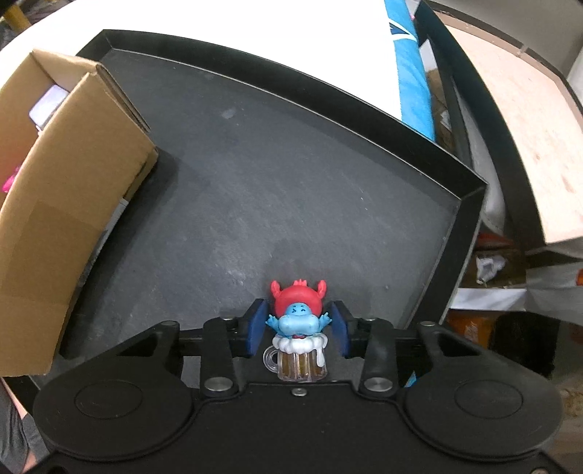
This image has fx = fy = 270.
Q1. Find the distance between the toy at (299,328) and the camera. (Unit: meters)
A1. About 0.118 meters

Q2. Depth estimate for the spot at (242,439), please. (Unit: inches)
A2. About 1.6 inches

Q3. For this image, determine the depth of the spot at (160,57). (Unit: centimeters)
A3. About 19.5 centimeters

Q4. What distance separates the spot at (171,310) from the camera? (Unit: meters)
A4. About 0.162 meters

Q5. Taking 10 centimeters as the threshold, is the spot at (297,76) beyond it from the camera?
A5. Yes

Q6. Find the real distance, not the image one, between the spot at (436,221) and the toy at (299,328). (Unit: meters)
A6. About 0.128 meters

